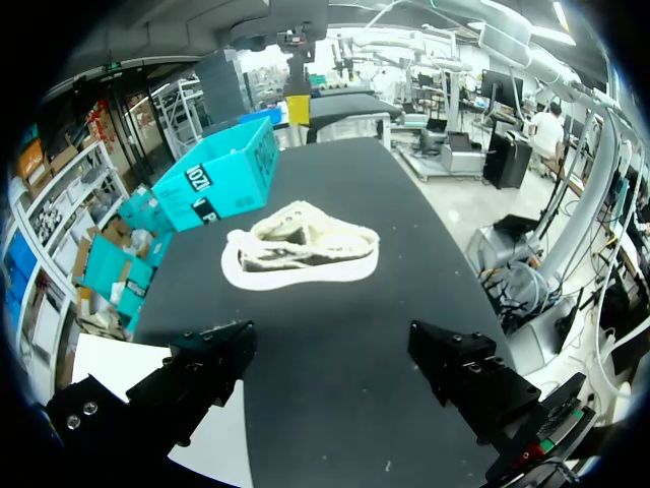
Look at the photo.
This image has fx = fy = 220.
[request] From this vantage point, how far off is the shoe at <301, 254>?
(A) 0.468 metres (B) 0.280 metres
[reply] B
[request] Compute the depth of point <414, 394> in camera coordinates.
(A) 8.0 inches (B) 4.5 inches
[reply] A
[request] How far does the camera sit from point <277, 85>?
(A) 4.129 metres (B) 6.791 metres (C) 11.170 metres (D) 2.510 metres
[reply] A
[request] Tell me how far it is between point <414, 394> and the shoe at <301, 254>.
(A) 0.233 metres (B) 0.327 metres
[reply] A
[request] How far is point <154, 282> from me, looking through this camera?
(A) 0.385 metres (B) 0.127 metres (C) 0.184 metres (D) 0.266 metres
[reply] A
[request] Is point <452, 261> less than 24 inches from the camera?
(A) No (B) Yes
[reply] B
